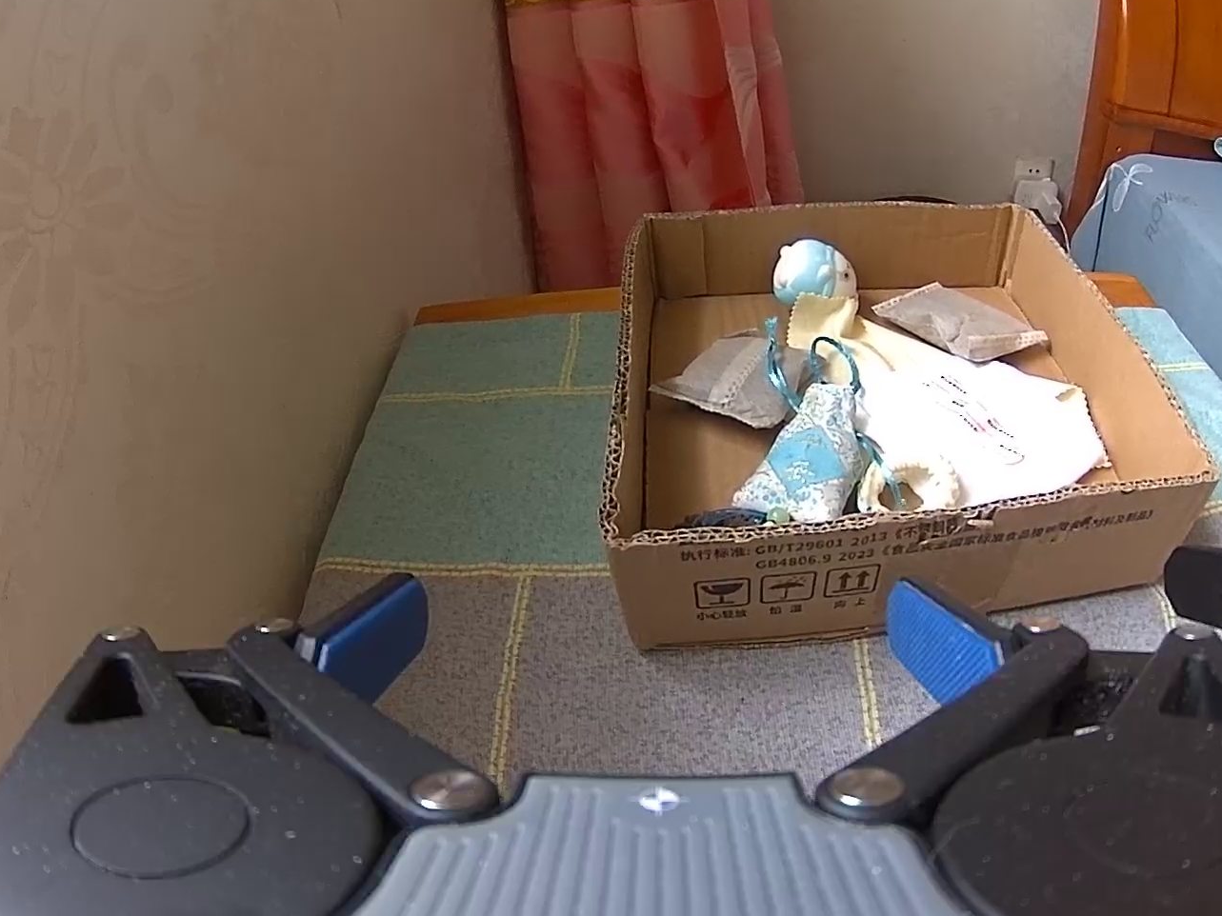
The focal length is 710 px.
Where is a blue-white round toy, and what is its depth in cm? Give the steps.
Pixel: (811, 265)
Opposite edges: (773, 275), (851, 264)
Size in pixels = sqrt((851 - 773)**2 + (275 - 264)**2) = 79 px
Actual size ~ 4.5 cm
Distance = focal length * actual size / size in pixels = 710 * 4.5 / 79 = 40.4 cm
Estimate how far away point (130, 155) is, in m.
0.204
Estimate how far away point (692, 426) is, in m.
0.349
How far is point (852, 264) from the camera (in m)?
0.427
